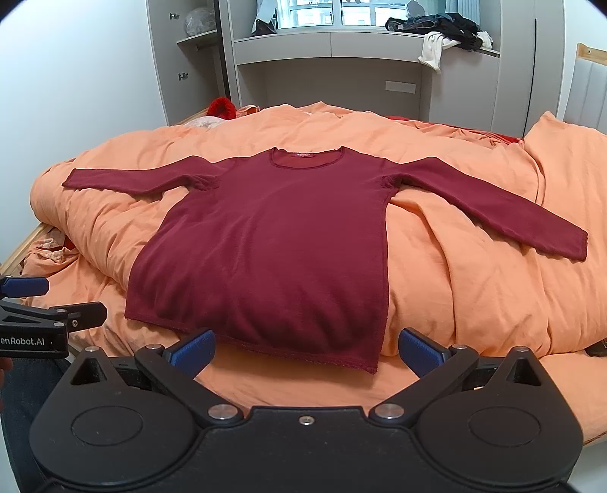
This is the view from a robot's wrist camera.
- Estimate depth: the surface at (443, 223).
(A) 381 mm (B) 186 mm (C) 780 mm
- A
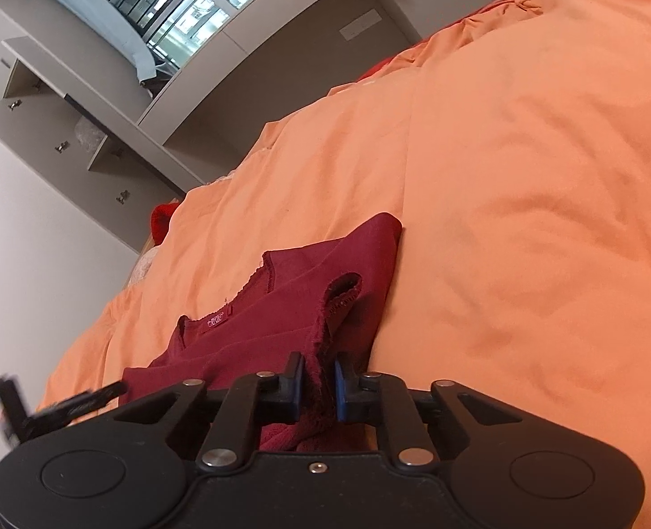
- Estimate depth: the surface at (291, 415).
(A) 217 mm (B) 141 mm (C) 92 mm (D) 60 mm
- C
